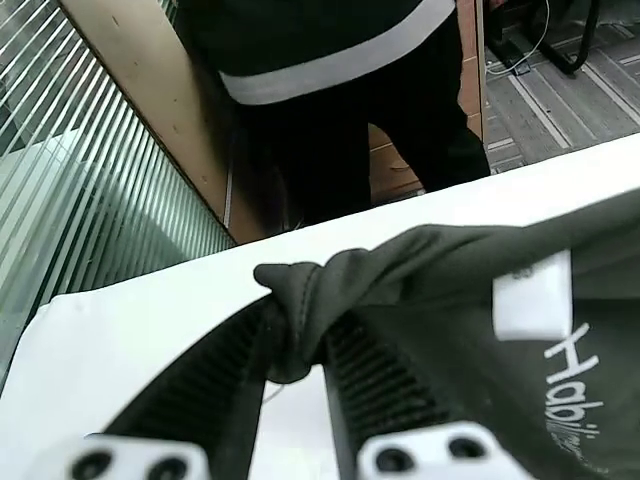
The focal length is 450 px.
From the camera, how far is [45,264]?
0.707m

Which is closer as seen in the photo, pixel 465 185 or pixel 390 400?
pixel 390 400

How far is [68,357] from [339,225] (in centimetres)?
35.8

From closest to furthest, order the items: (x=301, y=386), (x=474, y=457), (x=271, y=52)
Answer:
(x=474, y=457) → (x=301, y=386) → (x=271, y=52)

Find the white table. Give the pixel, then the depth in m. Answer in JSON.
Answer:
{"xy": [151, 311], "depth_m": 0.550}

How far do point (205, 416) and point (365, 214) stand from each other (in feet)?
1.548

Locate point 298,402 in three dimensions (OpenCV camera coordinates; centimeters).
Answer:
(-1.1, 15.8, 42.7)

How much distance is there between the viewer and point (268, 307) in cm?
12.4

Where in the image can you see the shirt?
(430, 260)

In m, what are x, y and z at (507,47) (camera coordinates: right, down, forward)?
(0.800, -0.754, 1.849)

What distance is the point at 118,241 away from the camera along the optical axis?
34.25 inches

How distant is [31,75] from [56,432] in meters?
0.566

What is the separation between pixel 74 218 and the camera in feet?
2.554

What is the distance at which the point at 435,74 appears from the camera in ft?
2.608

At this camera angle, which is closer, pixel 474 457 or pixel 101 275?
pixel 474 457

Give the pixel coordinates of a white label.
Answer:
(532, 292)

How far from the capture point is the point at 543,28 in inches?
73.20

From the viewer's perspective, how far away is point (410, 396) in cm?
8.9

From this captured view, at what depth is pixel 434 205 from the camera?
0.525 meters

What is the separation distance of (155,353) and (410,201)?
34.0 centimetres
